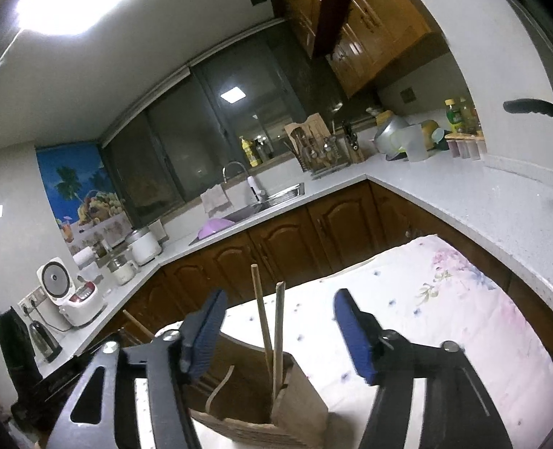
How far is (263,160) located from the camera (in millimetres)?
1665

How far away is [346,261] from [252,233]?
0.561 m

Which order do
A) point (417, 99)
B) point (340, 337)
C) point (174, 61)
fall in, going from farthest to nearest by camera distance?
point (174, 61) → point (417, 99) → point (340, 337)

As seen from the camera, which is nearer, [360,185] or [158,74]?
[360,185]

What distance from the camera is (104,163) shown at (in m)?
1.853

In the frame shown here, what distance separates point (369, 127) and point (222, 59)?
139.4 centimetres

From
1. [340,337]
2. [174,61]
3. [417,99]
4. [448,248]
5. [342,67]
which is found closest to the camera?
[340,337]

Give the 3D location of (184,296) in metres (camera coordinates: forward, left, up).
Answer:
(1.443, 0.655, -0.510)

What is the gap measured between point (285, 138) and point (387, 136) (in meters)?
0.912

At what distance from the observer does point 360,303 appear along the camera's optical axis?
369mm

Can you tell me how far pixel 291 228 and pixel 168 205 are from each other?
1411mm

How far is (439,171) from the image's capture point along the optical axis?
0.616m

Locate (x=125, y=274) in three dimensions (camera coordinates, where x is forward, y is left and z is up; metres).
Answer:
(1.280, 1.064, -0.340)

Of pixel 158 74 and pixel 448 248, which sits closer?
pixel 448 248

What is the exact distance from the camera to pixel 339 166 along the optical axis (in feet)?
4.783

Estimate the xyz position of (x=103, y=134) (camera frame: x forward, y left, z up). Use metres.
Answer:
(1.766, 1.913, 1.027)

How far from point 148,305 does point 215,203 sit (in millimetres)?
949

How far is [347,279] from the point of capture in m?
0.442

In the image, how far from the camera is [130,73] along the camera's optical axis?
1.200m

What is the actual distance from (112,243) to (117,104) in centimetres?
133.8

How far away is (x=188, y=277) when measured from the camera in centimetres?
138.1

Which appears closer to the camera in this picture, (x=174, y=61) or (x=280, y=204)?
(x=280, y=204)

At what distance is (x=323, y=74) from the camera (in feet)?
4.947
